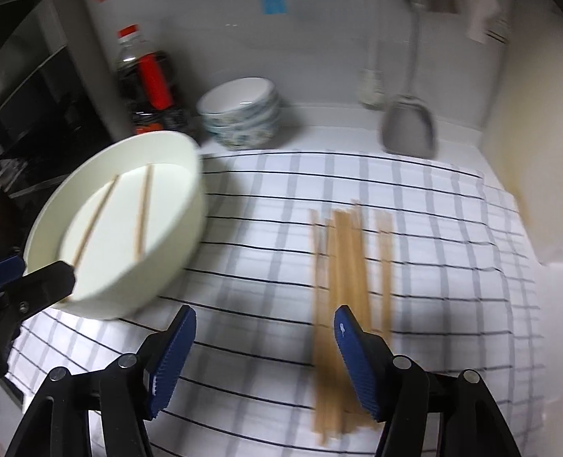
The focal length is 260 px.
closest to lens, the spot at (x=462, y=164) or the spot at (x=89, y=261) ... The spot at (x=89, y=261)
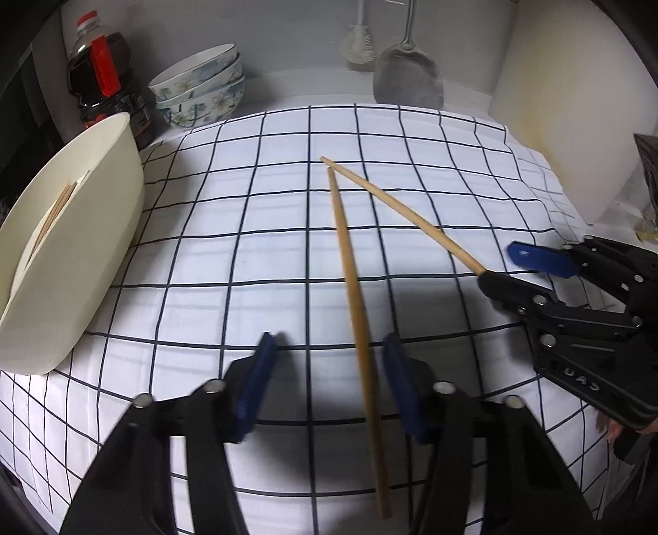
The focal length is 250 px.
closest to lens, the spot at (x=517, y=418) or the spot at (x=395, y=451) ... The spot at (x=517, y=418)
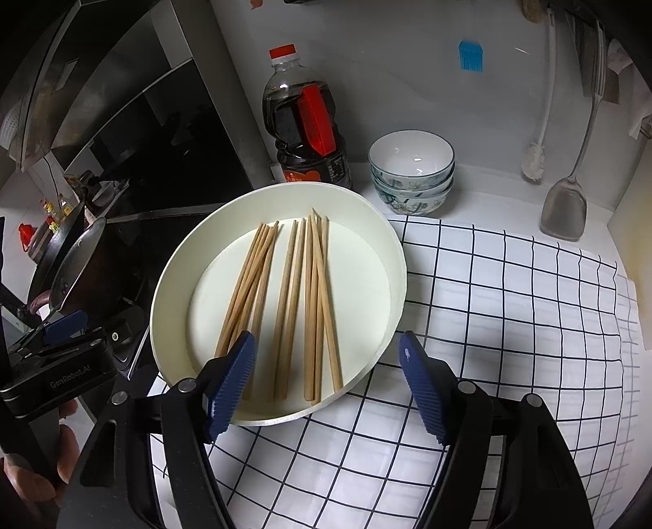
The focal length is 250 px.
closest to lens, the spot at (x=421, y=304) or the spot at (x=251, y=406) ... The spot at (x=251, y=406)
